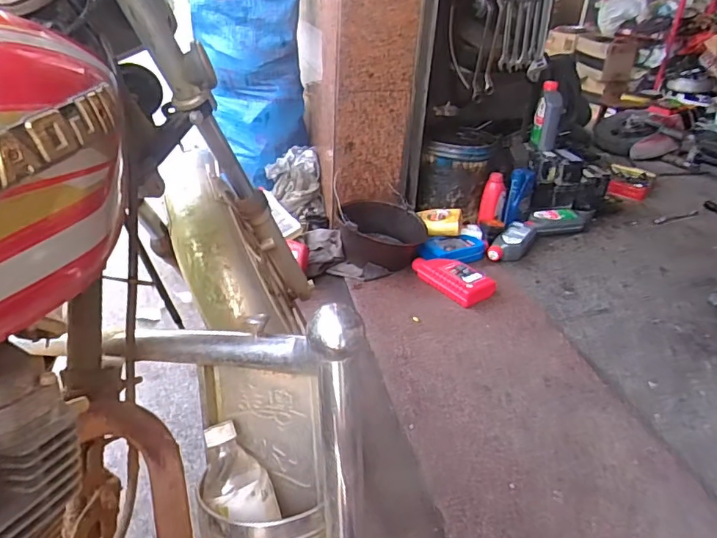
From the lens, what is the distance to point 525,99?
1729 millimetres

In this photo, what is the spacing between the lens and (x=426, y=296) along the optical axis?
1440 mm

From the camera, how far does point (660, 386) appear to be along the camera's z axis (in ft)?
3.92

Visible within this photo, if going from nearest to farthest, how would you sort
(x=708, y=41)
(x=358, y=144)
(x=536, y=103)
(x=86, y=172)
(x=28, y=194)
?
1. (x=28, y=194)
2. (x=86, y=172)
3. (x=358, y=144)
4. (x=536, y=103)
5. (x=708, y=41)

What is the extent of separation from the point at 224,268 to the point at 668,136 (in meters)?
2.24

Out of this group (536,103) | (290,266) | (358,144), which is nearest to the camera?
(290,266)

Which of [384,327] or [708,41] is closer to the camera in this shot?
[384,327]

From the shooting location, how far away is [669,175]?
230.1cm

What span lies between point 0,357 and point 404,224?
131.3cm

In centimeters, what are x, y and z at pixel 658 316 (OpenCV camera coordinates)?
(84.2, 13.1, 143.1)

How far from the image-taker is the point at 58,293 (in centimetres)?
34.5

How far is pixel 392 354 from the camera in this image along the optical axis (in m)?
1.22

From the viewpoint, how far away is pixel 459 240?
1.60 meters

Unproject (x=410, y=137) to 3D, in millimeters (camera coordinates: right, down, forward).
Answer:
(163, -413, 1551)

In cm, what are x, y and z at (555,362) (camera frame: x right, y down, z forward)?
(48.3, 22.6, 125.3)

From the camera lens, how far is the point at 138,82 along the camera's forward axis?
0.57 meters

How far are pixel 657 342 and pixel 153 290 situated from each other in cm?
138.6

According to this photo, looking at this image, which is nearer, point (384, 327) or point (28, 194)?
point (28, 194)

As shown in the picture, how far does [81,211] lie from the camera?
343mm

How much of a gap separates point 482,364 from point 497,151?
92.2 cm

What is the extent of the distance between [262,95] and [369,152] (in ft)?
1.46

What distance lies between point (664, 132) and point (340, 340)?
7.466ft

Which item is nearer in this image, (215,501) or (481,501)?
(215,501)
